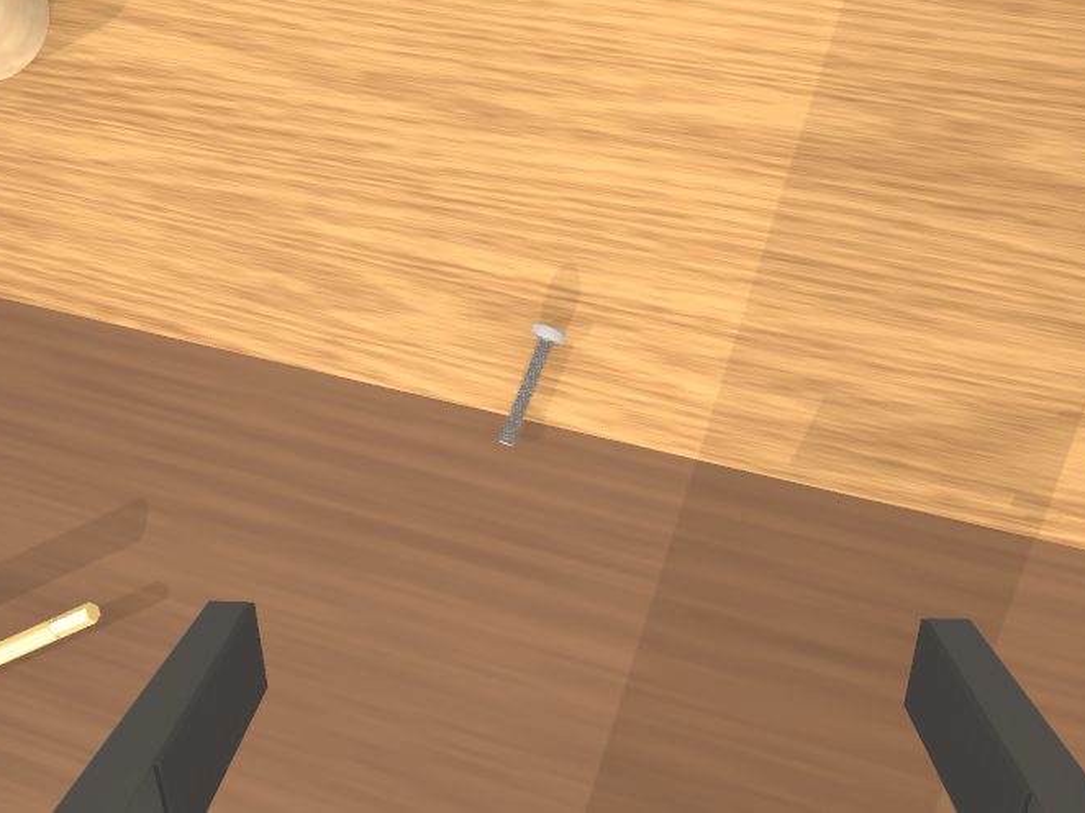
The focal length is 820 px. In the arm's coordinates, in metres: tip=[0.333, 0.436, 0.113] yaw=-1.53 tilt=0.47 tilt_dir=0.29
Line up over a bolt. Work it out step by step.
Bolt: at (530, 379)
Where the gripper would land: (621, 563)
Offset right in the image ≈ -0.020 m
Offset up in the image ≈ 0.041 m
Image right, in the arm's axes = (cos(yaw), sin(yaw)) = (cos(-1.53), sin(-1.53)) = (0.041, -0.999)
Image up, in the arm's axes = (-sin(yaw), cos(yaw)) = (0.999, 0.041)
Move = offset right × image right + offset up × image up = -0.020 × (0.041, -0.999) + 0.041 × (0.999, 0.041) = (0.040, 0.022) m
Goal = tip + move = (0.333, 0.436) + (0.040, 0.022) = (0.373, 0.458) m
Length of the move = √(0.040² + 0.022²) = 0.046 m
Lined up to begin with (within 0.02 m)? 0.046 ≥ 0.02, so no
